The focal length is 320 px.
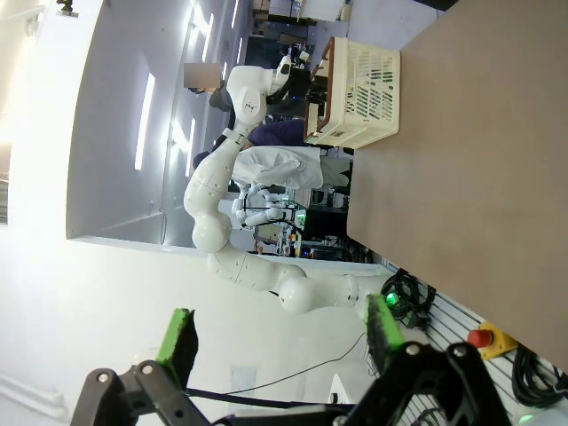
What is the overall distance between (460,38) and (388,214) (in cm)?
50.0

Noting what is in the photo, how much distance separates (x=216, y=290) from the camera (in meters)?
1.952

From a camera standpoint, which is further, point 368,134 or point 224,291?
point 224,291

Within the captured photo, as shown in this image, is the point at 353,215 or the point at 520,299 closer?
the point at 520,299

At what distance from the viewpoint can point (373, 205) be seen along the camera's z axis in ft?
3.197

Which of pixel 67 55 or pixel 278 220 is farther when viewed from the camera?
pixel 278 220

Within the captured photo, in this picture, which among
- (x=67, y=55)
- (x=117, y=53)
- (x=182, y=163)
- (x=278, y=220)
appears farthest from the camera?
(x=182, y=163)

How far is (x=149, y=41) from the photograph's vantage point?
2599 mm

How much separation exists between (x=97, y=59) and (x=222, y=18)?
3.364 metres

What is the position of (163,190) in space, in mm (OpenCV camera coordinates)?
(-1470, -347, 3703)

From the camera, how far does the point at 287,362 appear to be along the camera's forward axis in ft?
6.808

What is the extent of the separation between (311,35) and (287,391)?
6.174 m

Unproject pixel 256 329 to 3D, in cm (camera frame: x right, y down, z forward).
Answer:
(-18.0, 73.1, 201.6)

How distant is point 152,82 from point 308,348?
2.873 meters

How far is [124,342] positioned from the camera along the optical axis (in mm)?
1896

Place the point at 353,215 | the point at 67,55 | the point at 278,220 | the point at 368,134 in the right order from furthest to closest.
the point at 278,220 > the point at 67,55 > the point at 353,215 > the point at 368,134

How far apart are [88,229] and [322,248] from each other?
8.098ft

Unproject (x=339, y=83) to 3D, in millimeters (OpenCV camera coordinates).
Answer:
(143, -349, 769)

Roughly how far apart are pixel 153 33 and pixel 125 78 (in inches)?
28.64

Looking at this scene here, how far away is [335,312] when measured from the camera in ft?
6.807

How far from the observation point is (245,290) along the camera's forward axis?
1979mm

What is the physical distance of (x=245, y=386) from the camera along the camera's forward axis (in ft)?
6.748

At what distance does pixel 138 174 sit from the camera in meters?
2.952
